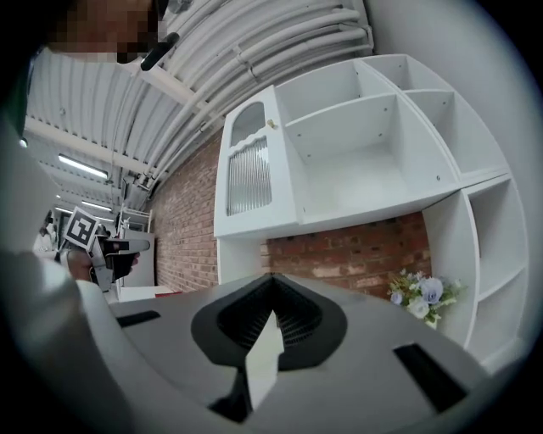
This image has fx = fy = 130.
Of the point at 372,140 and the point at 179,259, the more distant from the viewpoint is the point at 179,259.
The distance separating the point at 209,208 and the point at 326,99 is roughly 1.13 m.
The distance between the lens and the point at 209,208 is 1.05 m.
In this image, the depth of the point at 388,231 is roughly 0.42 m.
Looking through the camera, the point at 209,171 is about 1.19 m away.
